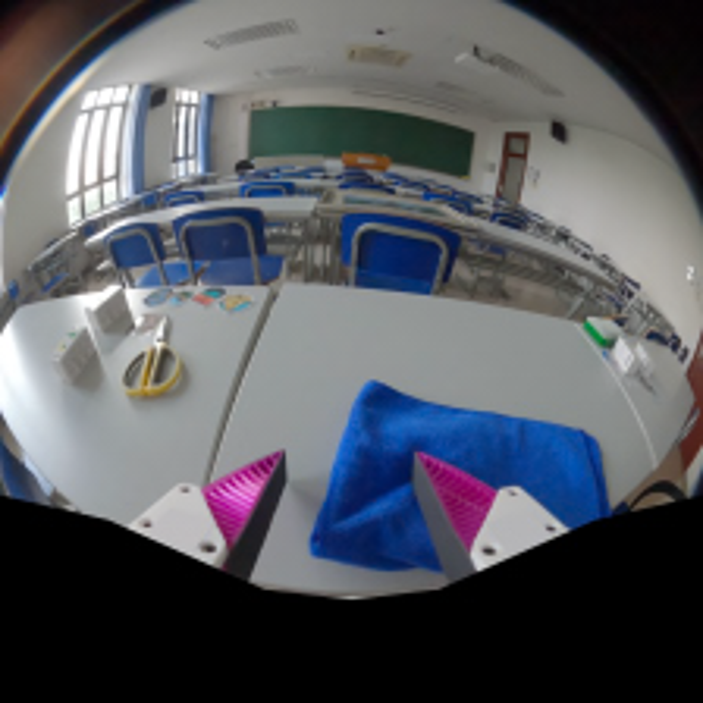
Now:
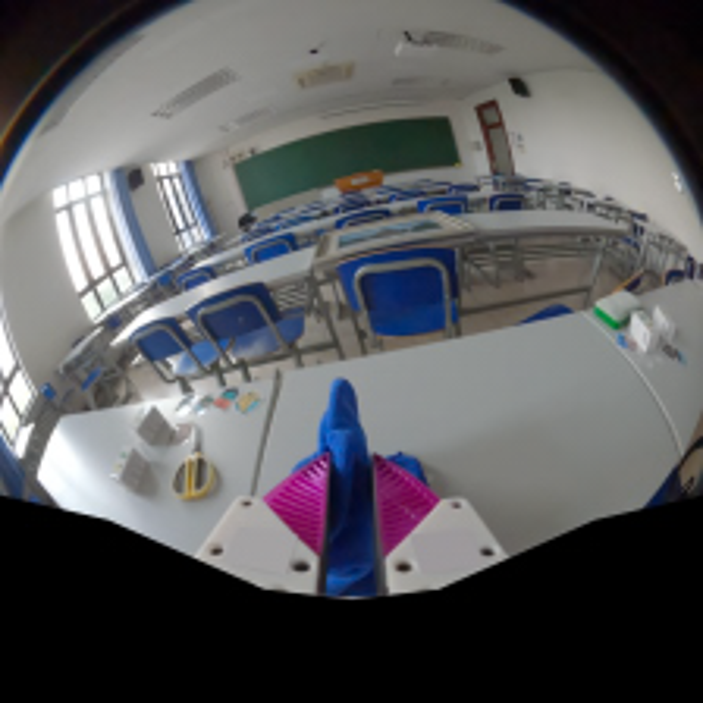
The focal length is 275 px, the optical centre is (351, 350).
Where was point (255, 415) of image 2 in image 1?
[244, 317]
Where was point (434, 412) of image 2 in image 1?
[449, 353]
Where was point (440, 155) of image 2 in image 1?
[452, 163]
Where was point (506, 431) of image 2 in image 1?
[517, 387]
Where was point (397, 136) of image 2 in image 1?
[417, 132]
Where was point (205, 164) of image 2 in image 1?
[225, 103]
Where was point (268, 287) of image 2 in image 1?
[264, 216]
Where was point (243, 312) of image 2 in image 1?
[230, 235]
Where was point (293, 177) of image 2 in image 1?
[303, 138]
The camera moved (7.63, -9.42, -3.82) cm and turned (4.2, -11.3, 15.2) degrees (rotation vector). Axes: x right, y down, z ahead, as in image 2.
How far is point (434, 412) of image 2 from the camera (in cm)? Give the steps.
In image 1: (449, 353)
Lens distortion: small
Corrected for the turn = (449, 353) rotated by (-4.2, 11.3, -15.2) degrees = (515, 338)
Parallax in x = 515 - 434 = 81 px
Pixels from centre = 515 - 351 = 164 px
Depth = (focal length * move right - pixels from centre * move ahead) / parallax = (275 * 7.63 - 164 * (-3.82)) / 81 = (2098.25 - (-626.48)) / 81 = 2724.73 / 81 = 33.6 cm
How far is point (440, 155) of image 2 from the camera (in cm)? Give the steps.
In image 1: (452, 163)
Lens distortion: too large to triangulate
Estimated depth ≈ 513.0 cm
